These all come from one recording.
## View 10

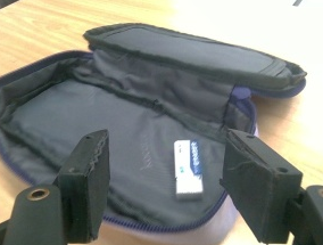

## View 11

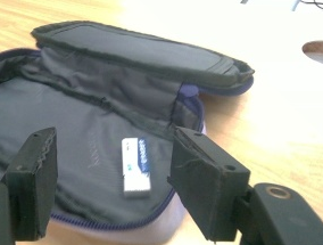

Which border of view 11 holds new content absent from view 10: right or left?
right
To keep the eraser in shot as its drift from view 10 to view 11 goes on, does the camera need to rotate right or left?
left
